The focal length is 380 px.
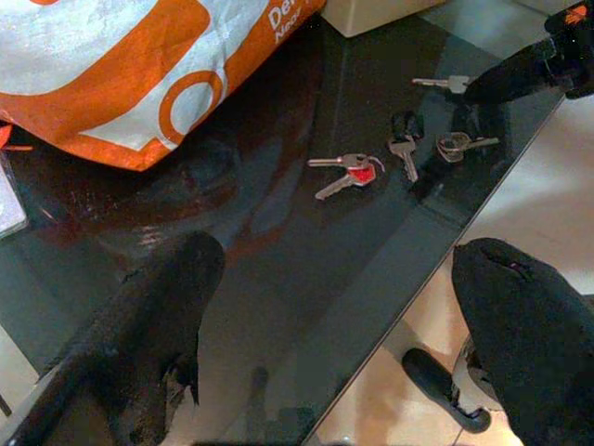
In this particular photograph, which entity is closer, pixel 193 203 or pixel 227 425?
pixel 227 425

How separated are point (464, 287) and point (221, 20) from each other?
227 mm

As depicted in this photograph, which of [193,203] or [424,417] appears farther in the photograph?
[424,417]

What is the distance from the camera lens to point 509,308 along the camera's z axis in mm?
79

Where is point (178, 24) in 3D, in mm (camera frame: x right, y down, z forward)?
(-70, -115, 218)

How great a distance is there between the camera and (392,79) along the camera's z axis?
0.338m

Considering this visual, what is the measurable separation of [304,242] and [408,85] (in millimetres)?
180

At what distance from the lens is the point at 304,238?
266mm

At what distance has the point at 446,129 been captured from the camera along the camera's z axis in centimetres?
31.1

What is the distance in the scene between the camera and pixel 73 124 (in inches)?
8.73

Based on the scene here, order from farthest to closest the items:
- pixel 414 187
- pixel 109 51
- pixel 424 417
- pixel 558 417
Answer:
pixel 424 417
pixel 414 187
pixel 109 51
pixel 558 417

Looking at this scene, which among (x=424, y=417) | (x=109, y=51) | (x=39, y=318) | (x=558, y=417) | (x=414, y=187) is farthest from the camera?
(x=424, y=417)

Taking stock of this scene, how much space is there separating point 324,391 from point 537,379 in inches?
6.95

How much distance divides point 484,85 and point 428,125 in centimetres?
5.5

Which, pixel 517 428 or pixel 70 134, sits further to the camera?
pixel 70 134

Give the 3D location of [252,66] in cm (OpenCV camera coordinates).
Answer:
(-3.6, -12.2, 29.3)

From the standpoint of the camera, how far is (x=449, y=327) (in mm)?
859

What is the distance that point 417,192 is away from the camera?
0.284 meters

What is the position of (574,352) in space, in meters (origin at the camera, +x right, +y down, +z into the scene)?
(0.046, 0.022, 0.063)

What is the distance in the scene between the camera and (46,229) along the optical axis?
0.856ft

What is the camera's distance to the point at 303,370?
232 mm

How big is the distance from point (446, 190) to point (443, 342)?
2.179ft

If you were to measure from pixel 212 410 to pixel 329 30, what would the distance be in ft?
1.129
